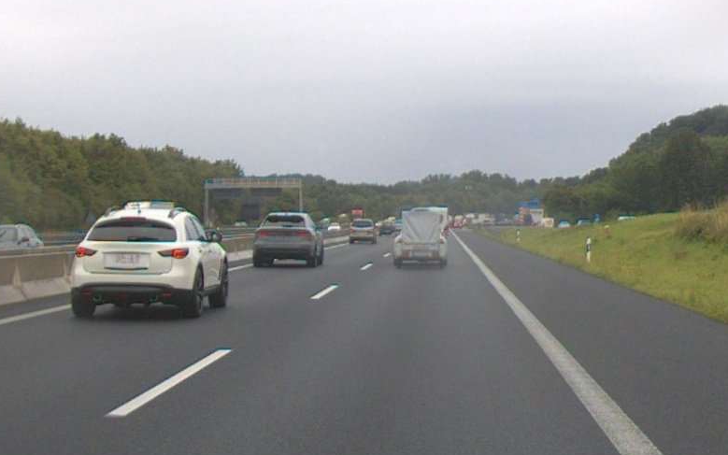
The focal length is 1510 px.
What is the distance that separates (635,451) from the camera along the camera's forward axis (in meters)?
10.2

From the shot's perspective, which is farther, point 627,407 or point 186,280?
point 186,280

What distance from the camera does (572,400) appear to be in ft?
43.2

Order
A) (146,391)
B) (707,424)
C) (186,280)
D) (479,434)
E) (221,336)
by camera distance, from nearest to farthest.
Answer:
(479,434), (707,424), (146,391), (221,336), (186,280)

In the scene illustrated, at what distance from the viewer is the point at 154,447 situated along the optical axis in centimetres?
1050

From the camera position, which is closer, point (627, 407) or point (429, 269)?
point (627, 407)

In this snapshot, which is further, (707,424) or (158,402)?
(158,402)

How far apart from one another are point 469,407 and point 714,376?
365cm

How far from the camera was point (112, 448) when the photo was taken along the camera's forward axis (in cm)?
1028

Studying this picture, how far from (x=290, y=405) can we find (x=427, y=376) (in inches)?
109

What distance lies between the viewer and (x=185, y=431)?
11187 mm

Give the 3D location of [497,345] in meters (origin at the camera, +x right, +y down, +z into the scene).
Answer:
(1.67, 1.40, 18.78)

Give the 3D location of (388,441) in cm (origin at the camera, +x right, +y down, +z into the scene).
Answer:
(17, 142, 1053)

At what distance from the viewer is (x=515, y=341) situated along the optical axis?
19.8 meters

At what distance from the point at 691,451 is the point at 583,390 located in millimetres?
3843

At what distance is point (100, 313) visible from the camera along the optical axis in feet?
82.4

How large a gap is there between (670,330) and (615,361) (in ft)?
15.9

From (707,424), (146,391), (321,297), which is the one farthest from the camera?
(321,297)

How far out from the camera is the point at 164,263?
2239cm

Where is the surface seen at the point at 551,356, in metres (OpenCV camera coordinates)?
(2.19, 1.43, 17.55)

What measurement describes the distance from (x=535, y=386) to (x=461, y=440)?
3811 mm

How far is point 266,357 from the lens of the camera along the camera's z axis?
1708 cm

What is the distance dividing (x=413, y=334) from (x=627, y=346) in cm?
306
